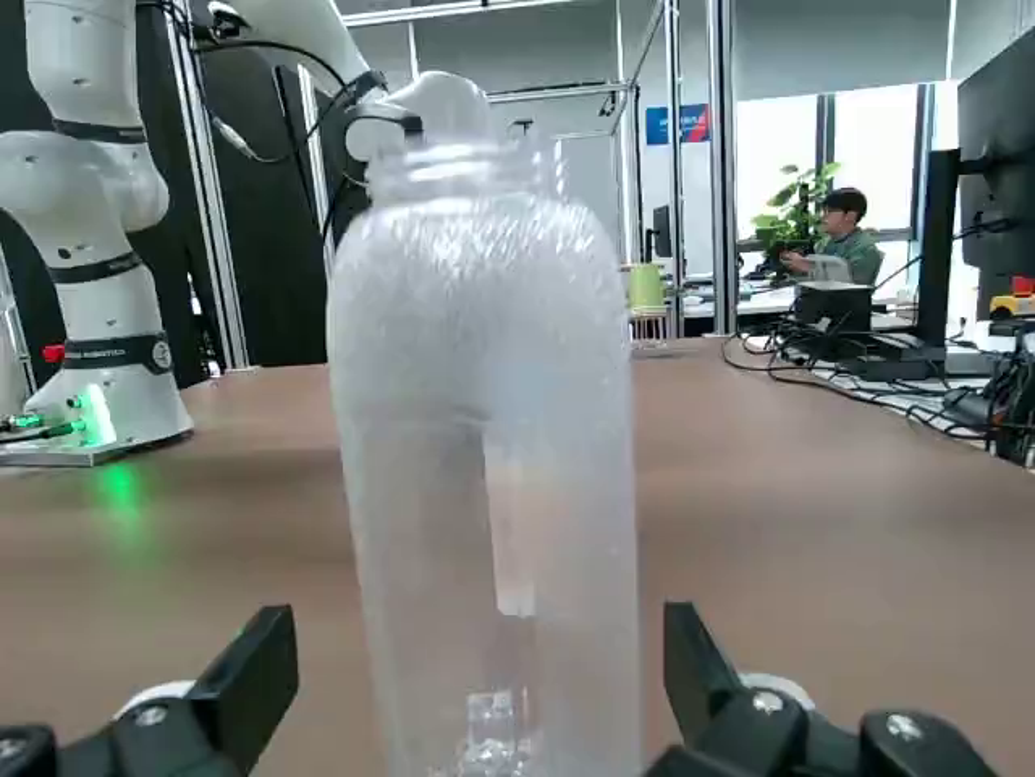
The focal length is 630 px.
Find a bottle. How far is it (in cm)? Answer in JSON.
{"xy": [484, 468], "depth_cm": 16.4}
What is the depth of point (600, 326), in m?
0.170
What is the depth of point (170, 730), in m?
0.093
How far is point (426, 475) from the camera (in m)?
0.163
